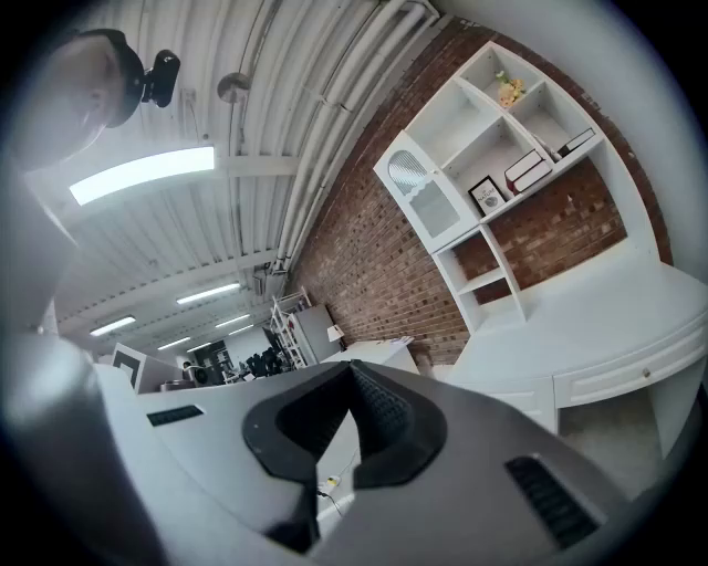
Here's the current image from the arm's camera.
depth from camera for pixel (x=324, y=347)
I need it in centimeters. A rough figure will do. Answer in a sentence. From the viewpoint of this photo, pixel (x=324, y=347) is 239 centimeters away.
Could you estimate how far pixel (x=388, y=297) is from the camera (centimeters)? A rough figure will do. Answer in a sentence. Seen from the camera, pixel (x=388, y=297) lies at a depth of 165 centimeters.
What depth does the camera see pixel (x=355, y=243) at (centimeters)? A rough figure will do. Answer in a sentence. Seen from the camera, pixel (x=355, y=243) lies at a depth of 182 centimeters.
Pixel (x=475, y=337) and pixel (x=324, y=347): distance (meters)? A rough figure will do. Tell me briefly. Straight-line distance, pixel (x=475, y=337) to pixel (x=324, y=347): 2.08 meters.
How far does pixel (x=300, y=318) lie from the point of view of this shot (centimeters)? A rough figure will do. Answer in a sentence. Pixel (x=300, y=318) has a depth from the camera of 242 centimeters.
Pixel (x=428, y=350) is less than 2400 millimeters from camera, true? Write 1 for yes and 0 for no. 1
